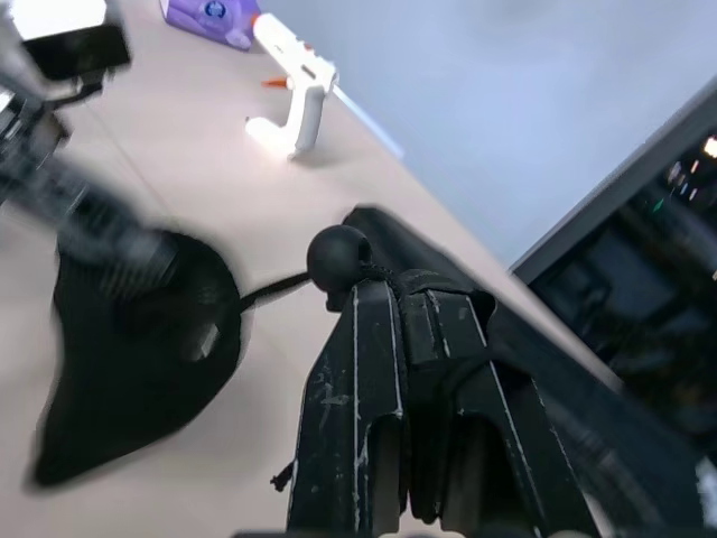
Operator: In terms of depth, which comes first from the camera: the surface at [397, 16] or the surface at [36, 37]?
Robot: The surface at [36, 37]
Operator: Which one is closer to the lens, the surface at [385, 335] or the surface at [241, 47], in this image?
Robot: The surface at [385, 335]
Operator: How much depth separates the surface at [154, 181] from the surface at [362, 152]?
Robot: 272 mm
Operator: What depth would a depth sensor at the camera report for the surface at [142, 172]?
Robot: 388 mm
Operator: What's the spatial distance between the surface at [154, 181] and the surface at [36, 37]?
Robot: 223 mm
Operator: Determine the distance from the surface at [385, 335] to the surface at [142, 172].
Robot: 383 mm
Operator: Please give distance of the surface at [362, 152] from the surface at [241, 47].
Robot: 228 mm
